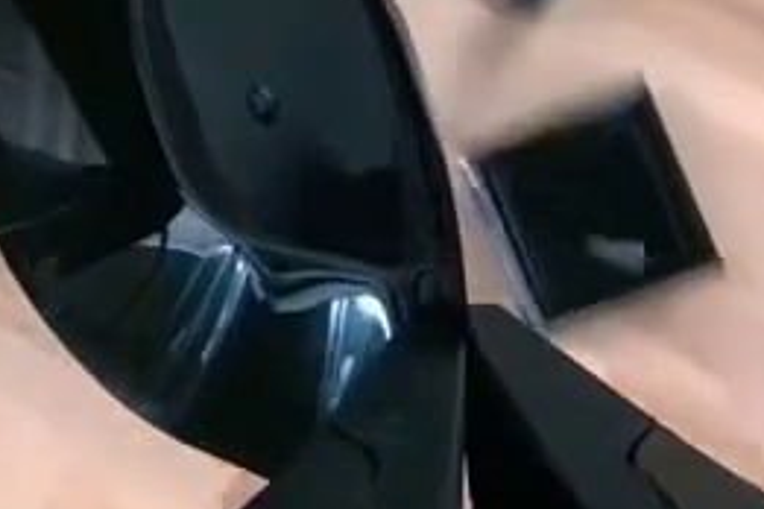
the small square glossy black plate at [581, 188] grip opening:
5.7 cm
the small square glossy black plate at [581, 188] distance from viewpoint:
29.8 cm
